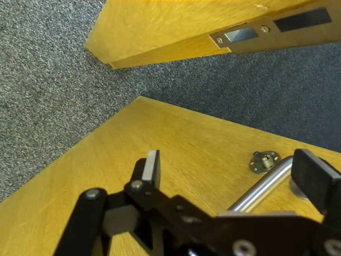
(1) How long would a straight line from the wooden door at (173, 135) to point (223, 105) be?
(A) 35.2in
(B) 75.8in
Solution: A
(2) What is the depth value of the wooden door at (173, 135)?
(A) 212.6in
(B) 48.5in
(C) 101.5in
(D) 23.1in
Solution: D
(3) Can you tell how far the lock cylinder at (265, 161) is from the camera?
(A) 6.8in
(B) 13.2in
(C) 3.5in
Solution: B
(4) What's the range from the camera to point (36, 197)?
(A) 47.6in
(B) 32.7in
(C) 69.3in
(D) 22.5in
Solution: B
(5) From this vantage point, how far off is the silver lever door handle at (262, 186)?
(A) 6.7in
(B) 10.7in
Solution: B
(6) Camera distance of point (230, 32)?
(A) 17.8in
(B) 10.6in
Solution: B
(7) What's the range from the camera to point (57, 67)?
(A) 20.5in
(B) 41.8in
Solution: B
